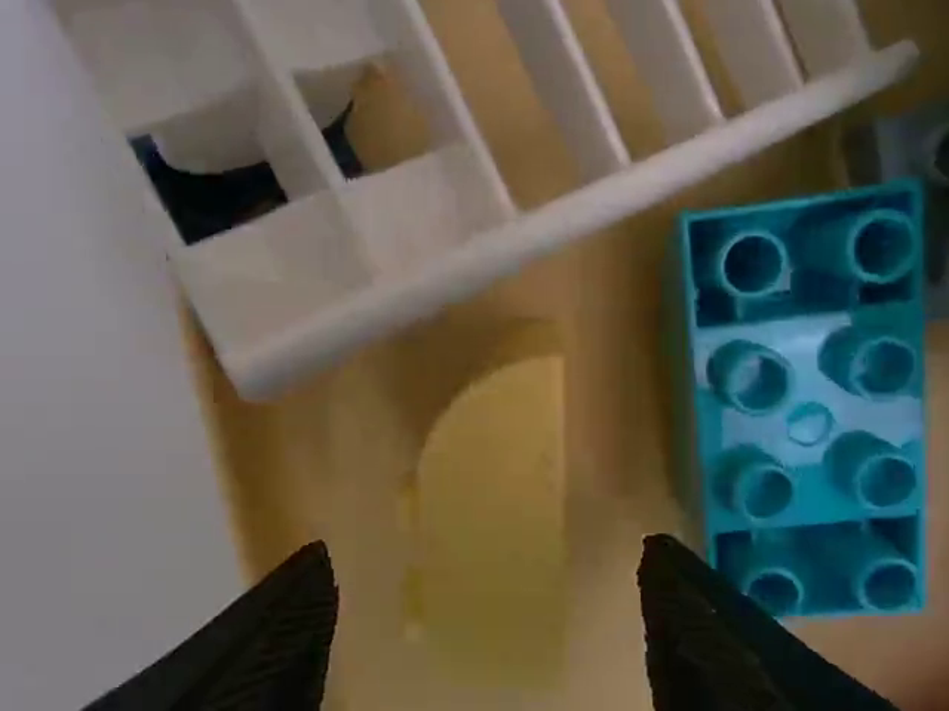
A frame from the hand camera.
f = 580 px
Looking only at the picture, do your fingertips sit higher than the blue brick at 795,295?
no
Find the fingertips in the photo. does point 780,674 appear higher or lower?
lower
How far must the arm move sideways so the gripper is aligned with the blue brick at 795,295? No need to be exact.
right by 5 cm
